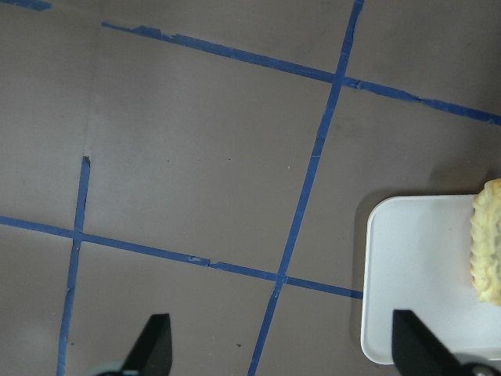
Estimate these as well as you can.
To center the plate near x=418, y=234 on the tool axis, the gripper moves 18.1 cm right and 2.6 cm down.
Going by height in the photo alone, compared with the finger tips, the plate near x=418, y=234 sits higher.
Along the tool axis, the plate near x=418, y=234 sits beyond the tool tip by 26.4 cm.
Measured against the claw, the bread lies right.
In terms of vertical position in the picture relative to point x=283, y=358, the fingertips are further up.
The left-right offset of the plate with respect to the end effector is 18.1 cm right.
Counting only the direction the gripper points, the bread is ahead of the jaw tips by 22.4 cm.
